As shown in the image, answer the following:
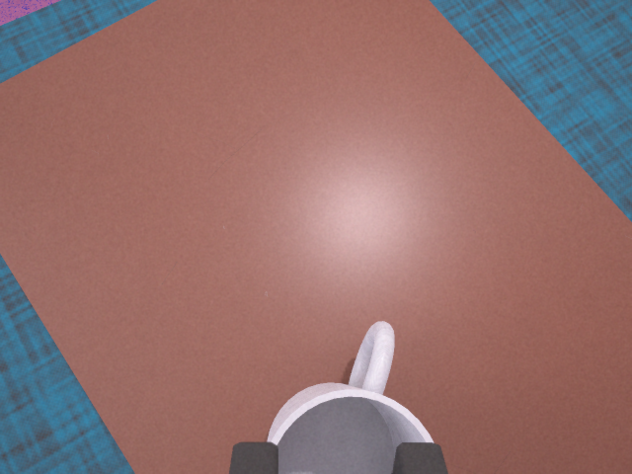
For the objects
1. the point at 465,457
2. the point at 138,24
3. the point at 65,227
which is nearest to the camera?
the point at 465,457

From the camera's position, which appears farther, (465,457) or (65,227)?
(65,227)

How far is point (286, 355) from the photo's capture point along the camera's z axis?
0.980ft

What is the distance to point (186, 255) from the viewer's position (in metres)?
0.311

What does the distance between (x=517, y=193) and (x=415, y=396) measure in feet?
0.521

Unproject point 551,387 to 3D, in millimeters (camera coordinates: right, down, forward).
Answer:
(150, 96, 304)

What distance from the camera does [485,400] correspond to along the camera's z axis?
299 millimetres

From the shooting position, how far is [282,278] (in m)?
0.311

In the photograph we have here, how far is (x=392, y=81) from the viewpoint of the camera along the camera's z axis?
355 mm

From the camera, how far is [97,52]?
345 millimetres

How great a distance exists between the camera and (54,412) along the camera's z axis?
282 millimetres

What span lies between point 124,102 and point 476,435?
32.1 centimetres

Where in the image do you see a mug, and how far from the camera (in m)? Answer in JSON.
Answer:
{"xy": [348, 421], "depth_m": 0.287}

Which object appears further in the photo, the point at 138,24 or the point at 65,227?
the point at 138,24

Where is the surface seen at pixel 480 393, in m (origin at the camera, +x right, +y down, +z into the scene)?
(0.103, 0.098, 0.300)

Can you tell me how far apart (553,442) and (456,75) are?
0.854ft

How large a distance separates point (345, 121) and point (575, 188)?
17.1cm

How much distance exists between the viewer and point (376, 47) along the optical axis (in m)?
0.362
